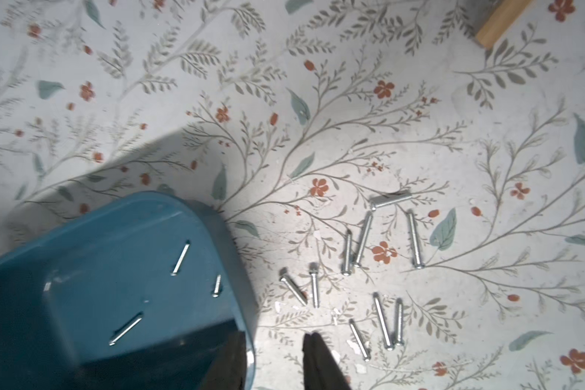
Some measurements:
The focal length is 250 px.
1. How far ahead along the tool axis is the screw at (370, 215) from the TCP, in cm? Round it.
~12 centimetres.
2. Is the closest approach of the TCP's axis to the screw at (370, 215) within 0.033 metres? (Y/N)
N.
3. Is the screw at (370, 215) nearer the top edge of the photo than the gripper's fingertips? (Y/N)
Y.
